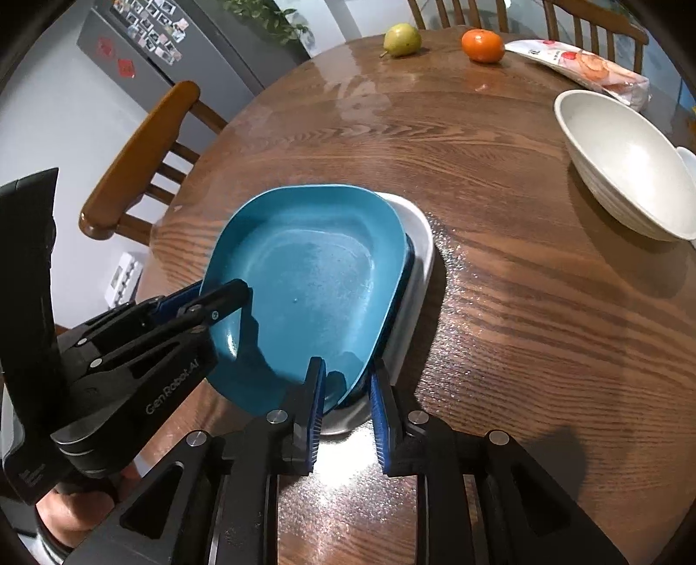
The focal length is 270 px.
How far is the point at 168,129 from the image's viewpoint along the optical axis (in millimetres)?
400

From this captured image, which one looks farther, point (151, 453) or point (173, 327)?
point (151, 453)

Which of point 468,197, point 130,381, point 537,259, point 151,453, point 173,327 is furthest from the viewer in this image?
point 151,453

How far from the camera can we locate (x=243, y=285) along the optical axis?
0.167 m

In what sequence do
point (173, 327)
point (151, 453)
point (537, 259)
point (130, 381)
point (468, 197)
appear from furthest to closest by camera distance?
point (151, 453) → point (468, 197) → point (537, 259) → point (173, 327) → point (130, 381)

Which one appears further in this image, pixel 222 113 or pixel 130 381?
pixel 222 113

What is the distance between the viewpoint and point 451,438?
6.7cm

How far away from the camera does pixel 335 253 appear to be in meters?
0.159

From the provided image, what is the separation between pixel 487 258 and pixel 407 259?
6.1 cm

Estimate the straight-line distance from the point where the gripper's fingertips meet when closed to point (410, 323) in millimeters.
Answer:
39

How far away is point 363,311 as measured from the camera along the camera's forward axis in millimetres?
141

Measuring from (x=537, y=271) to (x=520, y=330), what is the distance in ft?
0.133

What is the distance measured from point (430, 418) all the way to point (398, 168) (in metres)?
0.194

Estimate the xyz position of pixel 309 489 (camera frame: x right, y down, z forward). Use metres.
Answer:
(-0.024, 0.125, 0.141)

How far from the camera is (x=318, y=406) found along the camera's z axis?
9.0 cm

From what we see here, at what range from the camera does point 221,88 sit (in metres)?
0.836

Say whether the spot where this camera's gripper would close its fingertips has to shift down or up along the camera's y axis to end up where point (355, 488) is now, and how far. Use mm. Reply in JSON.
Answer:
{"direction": "down", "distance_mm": 79}

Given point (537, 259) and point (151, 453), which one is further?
point (151, 453)

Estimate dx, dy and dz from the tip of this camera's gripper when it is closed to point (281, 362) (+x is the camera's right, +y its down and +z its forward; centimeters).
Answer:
(-3.8, 0.1, 2.1)

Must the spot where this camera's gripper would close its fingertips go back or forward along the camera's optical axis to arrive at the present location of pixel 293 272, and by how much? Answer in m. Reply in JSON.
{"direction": "forward", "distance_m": 0.035}

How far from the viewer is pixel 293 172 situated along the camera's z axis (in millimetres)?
252

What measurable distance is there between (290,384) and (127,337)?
0.108 metres

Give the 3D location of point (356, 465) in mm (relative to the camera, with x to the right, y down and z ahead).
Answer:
(6, 100, 138)

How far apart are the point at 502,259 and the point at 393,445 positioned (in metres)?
0.134

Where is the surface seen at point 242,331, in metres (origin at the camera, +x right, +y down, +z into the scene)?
(-0.068, 0.022, 0.167)

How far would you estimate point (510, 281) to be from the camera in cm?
14.2

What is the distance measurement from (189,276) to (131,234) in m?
0.217
